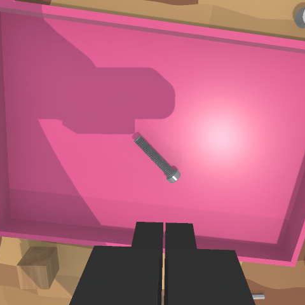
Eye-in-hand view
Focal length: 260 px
**quick q: pixel <219, 239> farther from cam than the tray at <184, 103>?
[A] Yes [B] No**
[A] Yes

**From where this photo was taken, how far away is pixel <179, 139>?
[A] 8.6 in [B] 16.3 in**
[A] 8.6 in

**Tell me the distance between the camera and the bolt at <158, 160>.
[A] 8.5 in [B] 4.7 in [C] 15.2 in [D] 2.6 in**
[A] 8.5 in

**Is the block at <38, 267> nearer the camera than pixel <105, 10>, or is it the reverse?
[A] the block at <38, 267> [B] pixel <105, 10>**
[B] pixel <105, 10>

**Is distance camera to pixel <162, 43> smaller than 4.4 in?
[A] No [B] Yes**
[A] No

**Now find how far the block at <38, 267> is from the tray at <184, 103>.
[A] 7.6 in [B] 5.1 in**
[A] 7.6 in

**Give the 3D distance separating pixel <6, 57> and the bolt at <158, 160>.
[A] 10.3 in [B] 5.7 in**
[B] 5.7 in

**Work out how far pixel <78, 126> is from the camera's viewpoint.
[A] 32.0 in [B] 16.6 in [C] 8.6 in**
[C] 8.6 in

